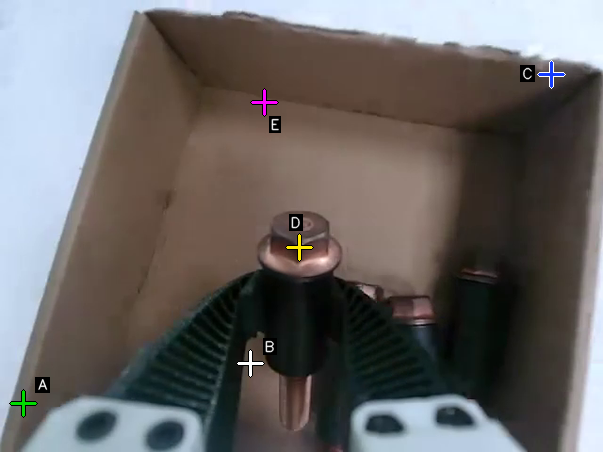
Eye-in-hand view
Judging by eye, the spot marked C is 6 in from the camera.
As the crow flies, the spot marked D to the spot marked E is 4 in.
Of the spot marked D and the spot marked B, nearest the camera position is the spot marked D.
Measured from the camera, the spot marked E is 8 in away.
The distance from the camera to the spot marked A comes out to 5 in.
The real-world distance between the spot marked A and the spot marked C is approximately 8 in.
